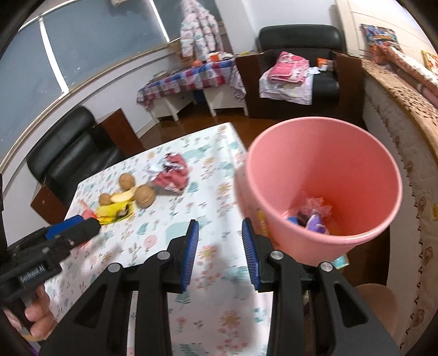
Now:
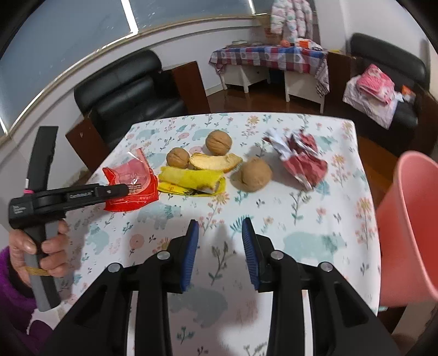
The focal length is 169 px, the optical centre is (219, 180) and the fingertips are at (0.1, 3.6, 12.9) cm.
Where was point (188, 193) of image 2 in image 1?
[113, 220]
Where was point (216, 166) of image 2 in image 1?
[125, 198]
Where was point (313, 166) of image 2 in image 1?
[174, 176]
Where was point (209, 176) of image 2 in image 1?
[120, 205]
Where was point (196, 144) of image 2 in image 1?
[117, 186]
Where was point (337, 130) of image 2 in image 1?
[213, 136]
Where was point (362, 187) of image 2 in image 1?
[223, 175]
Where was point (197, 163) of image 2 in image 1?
[115, 200]
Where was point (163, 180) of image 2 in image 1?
[99, 217]
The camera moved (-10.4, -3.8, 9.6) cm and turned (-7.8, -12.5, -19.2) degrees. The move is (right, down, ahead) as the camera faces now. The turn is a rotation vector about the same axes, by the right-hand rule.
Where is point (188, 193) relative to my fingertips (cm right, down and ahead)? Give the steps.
Same point in image 1: (113, 220)
Lens distortion: too large to triangulate
Estimated depth ~ 21.5 cm
Right of the camera = (x - centre x) * depth / focal length = (188 - 219) * 21.5 / 169 = -3.9 cm
Down from the camera = (y - centre y) * depth / focal length = (193 - 180) * 21.5 / 169 = 1.7 cm
Offset = (right, down, depth) - fingertips = (-3.9, 1.7, 21.5) - (0.1, 3.6, 12.9) = (-4.0, -1.9, 8.6) cm
Between the fingers? no
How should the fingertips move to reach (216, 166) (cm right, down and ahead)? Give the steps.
Same point in image 1: (125, 198)
Lens distortion: too large to triangulate
Estimated depth ~ 22.6 cm
Right of the camera = (x - centre x) * depth / focal length = (216 - 219) * 22.6 / 169 = -0.4 cm
Down from the camera = (y - centre y) * depth / focal length = (166 - 180) * 22.6 / 169 = -1.9 cm
Offset = (right, down, depth) - fingertips = (-0.4, -1.9, 22.6) - (0.1, 3.6, 12.9) = (-0.5, -5.5, 9.7) cm
Between the fingers? no
